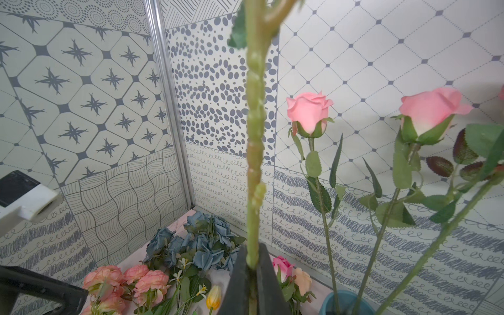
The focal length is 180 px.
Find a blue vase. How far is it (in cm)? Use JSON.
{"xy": [347, 298], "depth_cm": 24.0}
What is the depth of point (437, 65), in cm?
25.6
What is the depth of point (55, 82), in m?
0.390
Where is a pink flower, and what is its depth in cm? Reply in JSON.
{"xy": [281, 263], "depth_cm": 41.2}
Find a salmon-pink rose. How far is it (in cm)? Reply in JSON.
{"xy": [308, 106], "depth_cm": 22.9}
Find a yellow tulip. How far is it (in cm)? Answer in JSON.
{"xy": [214, 295], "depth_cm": 41.0}
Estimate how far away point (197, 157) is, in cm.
65.8
